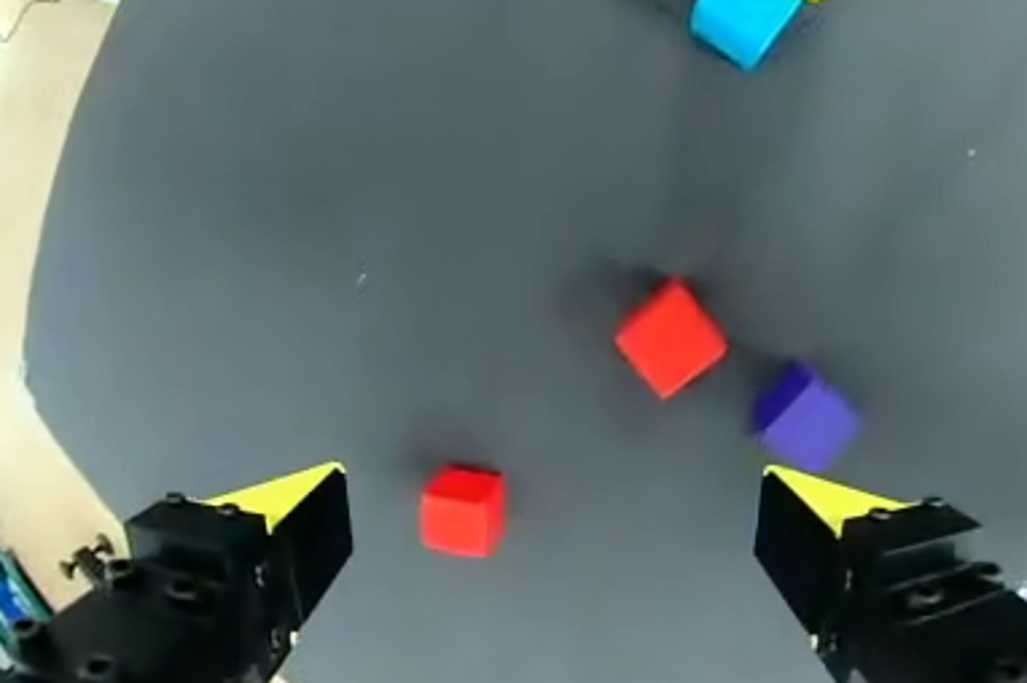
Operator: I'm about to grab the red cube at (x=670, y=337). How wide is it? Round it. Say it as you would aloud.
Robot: three centimetres
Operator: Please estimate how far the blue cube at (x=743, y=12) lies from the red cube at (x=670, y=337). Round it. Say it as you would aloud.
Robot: twelve centimetres
